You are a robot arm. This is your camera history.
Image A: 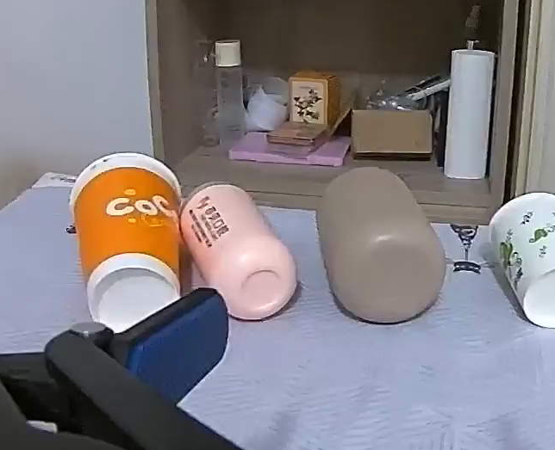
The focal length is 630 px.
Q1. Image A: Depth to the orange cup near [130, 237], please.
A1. 41 cm

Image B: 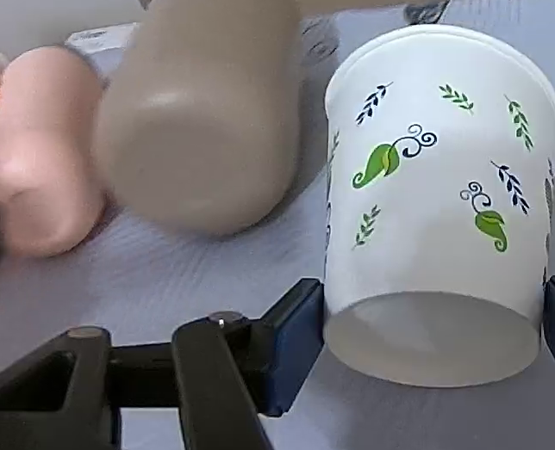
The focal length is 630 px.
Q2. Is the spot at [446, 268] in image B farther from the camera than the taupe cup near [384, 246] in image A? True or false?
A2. False

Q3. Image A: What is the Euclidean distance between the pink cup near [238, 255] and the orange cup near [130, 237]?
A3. 7 cm

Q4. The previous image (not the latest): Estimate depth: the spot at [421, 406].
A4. 34 cm

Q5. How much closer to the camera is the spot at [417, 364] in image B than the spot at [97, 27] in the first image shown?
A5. 112 cm

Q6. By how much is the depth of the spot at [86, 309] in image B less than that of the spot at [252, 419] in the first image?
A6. 9 cm

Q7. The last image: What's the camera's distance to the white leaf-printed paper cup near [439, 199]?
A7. 13 cm

